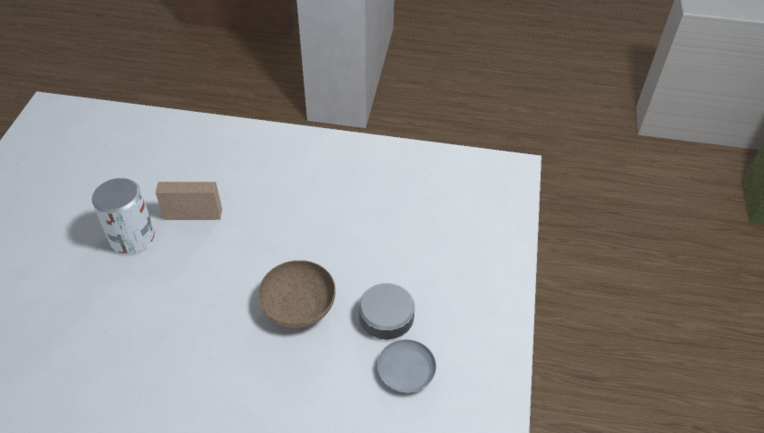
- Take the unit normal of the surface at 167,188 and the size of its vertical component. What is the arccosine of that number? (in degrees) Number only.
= 2
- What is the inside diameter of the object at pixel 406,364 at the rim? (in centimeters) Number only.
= 8.3
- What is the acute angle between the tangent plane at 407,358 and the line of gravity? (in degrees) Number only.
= 90
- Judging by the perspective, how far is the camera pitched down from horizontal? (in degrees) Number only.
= 49
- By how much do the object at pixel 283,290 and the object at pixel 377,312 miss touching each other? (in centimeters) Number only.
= 3.7
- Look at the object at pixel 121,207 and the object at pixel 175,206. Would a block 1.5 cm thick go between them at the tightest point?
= yep
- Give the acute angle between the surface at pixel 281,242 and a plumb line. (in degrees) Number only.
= 90
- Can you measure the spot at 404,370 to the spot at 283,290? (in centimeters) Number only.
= 23.3
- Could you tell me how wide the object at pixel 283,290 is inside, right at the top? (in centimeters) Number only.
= 11.3
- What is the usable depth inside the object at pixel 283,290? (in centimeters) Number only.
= 3.7
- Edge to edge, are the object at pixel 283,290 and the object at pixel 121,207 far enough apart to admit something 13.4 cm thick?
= yep
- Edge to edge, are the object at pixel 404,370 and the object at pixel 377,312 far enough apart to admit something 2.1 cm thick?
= nope
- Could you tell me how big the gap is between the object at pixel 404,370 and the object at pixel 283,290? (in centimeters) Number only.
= 10.0
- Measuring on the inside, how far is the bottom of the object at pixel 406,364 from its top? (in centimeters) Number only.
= 1.2
